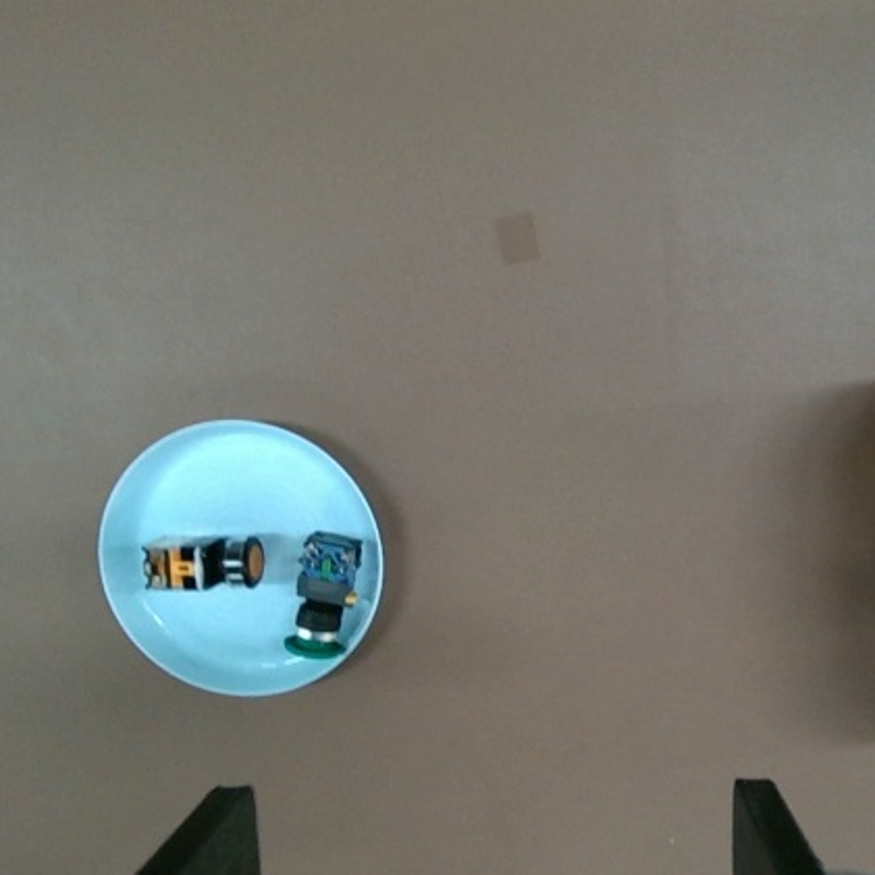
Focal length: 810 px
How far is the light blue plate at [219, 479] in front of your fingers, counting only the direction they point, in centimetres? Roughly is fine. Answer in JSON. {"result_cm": 37}
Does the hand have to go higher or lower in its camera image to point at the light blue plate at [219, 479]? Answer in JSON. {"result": "up"}
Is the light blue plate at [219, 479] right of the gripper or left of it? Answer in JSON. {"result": "left"}
